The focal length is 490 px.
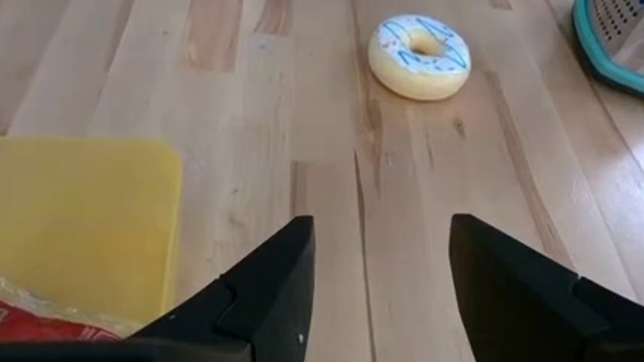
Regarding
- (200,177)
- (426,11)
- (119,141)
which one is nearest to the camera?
(119,141)

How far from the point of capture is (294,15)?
0.419m

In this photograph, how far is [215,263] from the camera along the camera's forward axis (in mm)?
281

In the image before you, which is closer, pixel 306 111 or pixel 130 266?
pixel 130 266

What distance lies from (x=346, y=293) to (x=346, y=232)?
0.130 ft

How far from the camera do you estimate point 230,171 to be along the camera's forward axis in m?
0.318

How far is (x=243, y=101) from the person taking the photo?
35.4 centimetres

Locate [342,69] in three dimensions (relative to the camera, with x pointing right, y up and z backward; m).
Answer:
(0.016, 0.089, -0.388)

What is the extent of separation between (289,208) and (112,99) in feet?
0.479

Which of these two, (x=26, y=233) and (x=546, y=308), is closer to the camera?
(x=546, y=308)

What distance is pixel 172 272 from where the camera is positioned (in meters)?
0.270

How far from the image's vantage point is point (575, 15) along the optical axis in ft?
1.481

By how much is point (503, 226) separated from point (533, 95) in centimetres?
14.4

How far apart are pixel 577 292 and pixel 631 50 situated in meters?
0.419

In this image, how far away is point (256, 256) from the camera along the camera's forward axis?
84mm

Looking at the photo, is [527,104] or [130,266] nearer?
[130,266]

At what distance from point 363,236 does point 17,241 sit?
0.630 feet

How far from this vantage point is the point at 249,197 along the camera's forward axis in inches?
12.15

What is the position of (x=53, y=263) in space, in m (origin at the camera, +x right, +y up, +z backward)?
(-0.142, -0.043, -0.266)

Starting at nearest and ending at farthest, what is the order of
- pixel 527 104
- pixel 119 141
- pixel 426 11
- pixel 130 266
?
pixel 119 141 → pixel 130 266 → pixel 527 104 → pixel 426 11

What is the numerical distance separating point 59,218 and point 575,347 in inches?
10.95

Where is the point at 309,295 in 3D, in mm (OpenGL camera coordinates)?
(-2, -22, -94)

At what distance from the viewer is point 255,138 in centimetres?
33.6
